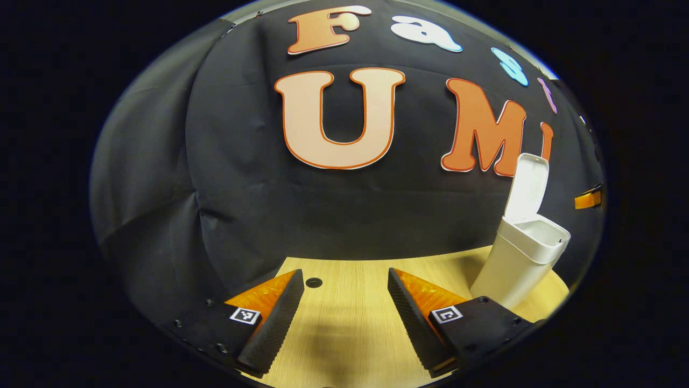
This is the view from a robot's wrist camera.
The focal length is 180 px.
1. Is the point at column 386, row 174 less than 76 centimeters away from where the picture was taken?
yes
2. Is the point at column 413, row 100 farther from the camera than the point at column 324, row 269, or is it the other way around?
the point at column 324, row 269
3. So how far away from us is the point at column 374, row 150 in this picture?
37.7 centimeters
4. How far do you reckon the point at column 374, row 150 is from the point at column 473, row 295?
60.1 centimeters
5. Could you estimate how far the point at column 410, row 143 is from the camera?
37.0 centimeters
